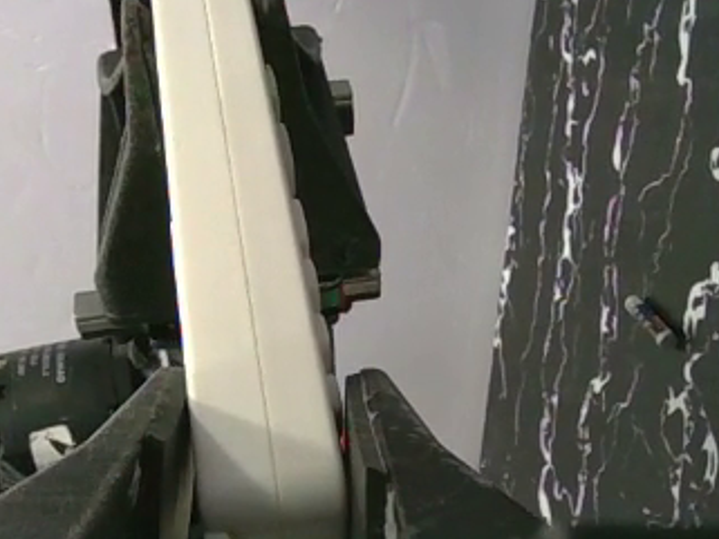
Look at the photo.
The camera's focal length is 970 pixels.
So how far away from us is the spot at pixel <207, 484> in this picture?
Options: 23.6 cm | 12.6 cm
12.6 cm
Is the spot at pixel <666, 515> farther from the camera than the spot at pixel <283, 528>?
Options: No | Yes
Yes
Could you tell me how far apart the spot at pixel <207, 484> and the spot at pixel <592, 390> really are?
Options: 32.5 cm | 49.3 cm | 74.8 cm | 21.4 cm
49.3 cm
Which of the spot at pixel <592, 390> and the spot at pixel <708, 488> is at the front, depth-wise?
Options: the spot at pixel <592, 390> | the spot at pixel <708, 488>
the spot at pixel <708, 488>
Depth-wise, how much farther is the spot at pixel <480, 195> than the spot at pixel <128, 408>?
Options: 41.7 cm | 62.0 cm
62.0 cm
